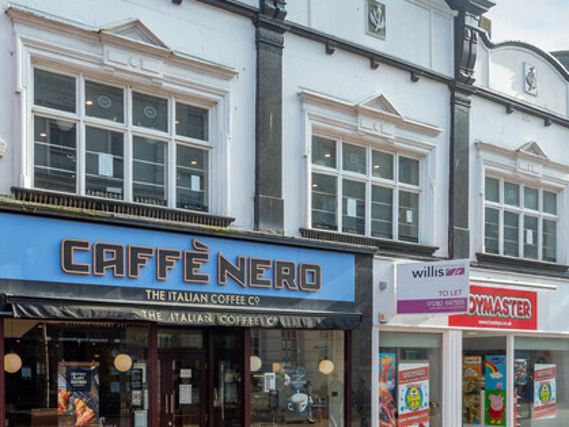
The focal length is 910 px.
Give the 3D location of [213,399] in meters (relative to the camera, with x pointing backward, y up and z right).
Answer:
(-13.20, -2.64, -1.02)

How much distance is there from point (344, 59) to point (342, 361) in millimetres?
4728

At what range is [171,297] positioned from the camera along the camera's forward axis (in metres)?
11.8

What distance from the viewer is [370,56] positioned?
14973 millimetres

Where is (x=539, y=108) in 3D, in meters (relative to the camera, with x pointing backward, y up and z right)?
(-18.71, 2.12, 5.06)

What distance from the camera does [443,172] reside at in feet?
54.1

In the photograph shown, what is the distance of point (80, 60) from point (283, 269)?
4.25 metres

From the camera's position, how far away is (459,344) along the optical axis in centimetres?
1619

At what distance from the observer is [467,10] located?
54.8 ft

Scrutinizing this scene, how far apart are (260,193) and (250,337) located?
203cm

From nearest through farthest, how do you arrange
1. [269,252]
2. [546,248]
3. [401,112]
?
[269,252], [401,112], [546,248]

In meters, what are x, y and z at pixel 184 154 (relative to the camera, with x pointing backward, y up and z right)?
(-12.56, 0.82, -1.39)

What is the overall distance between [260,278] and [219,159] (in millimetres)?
1751

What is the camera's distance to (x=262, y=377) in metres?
13.2

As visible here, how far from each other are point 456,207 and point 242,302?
5426 mm

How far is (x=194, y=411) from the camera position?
13.2 metres

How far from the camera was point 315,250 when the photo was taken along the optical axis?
1377 centimetres

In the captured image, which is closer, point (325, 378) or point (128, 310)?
point (128, 310)

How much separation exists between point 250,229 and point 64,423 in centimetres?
379

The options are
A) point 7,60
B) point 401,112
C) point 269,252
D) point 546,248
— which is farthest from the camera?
point 546,248

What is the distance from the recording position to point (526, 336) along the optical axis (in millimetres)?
18019

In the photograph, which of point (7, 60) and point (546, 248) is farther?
point (546, 248)

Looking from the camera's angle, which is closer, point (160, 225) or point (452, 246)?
point (160, 225)
